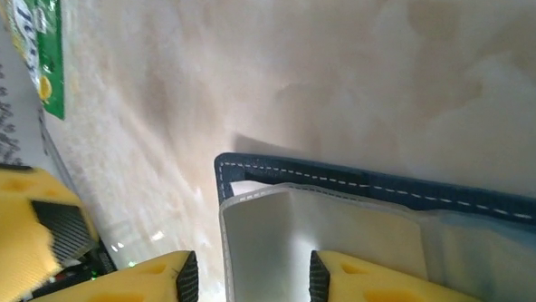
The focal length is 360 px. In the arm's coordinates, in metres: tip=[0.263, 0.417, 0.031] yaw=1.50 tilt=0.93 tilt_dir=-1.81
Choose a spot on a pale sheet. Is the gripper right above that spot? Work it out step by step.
Pale sheet: pixel (266, 275)
Spot straight below the gripper: (302, 243)
Gap right in the picture ≈ -0.008 m
Gap up in the picture ≈ -0.014 m
Picture right, in the arm's axes = (cos(yaw), sin(yaw)) = (cos(1.50), sin(1.50)) = (0.071, 0.997)
Picture up, in the arm's axes = (-sin(yaw), cos(yaw)) = (-0.997, 0.071)
Move = gap right × picture right + gap up × picture up = -0.008 × (0.071, 0.997) + (-0.014) × (-0.997, 0.071) = (0.013, -0.009) m
Goal = tip + move = (0.263, 0.417) + (0.013, -0.009) = (0.276, 0.408) m
Length of the move = √(0.013² + (-0.009)²) = 0.016 m
Lined up (within 0.02 m)? 0.016 < 0.02, so yes
